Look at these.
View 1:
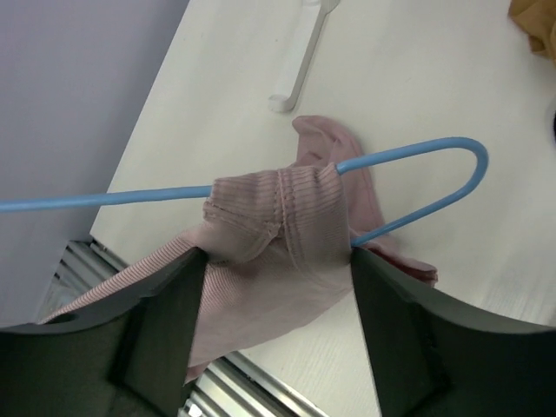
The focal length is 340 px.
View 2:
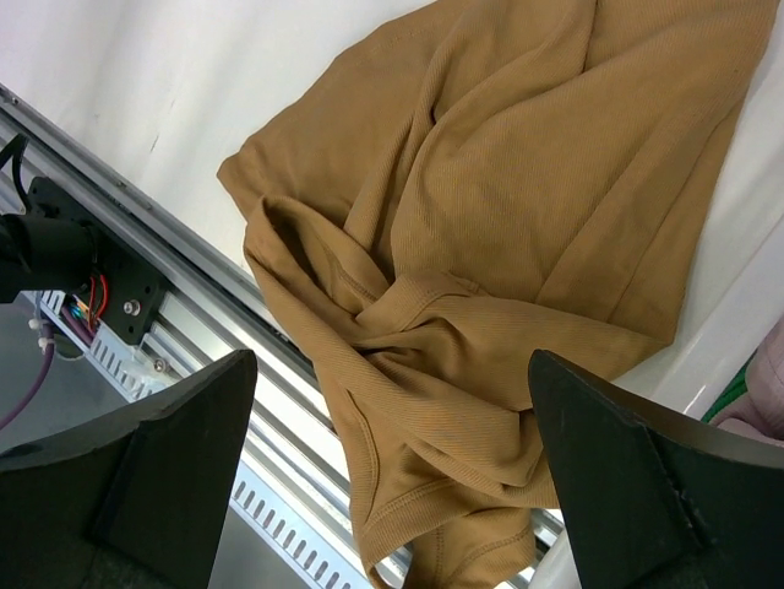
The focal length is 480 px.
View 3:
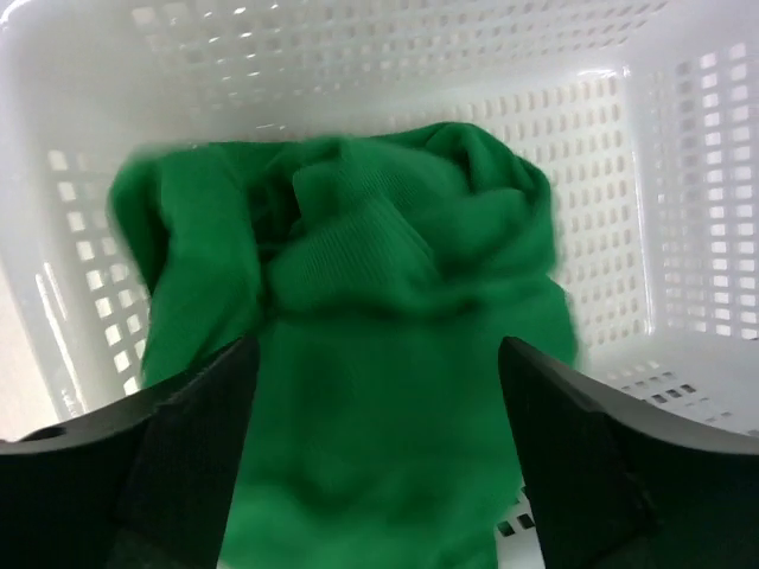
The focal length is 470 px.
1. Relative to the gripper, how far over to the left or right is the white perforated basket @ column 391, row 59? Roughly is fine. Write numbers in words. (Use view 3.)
Right: six millimetres
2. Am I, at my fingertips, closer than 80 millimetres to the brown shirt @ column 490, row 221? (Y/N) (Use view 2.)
N
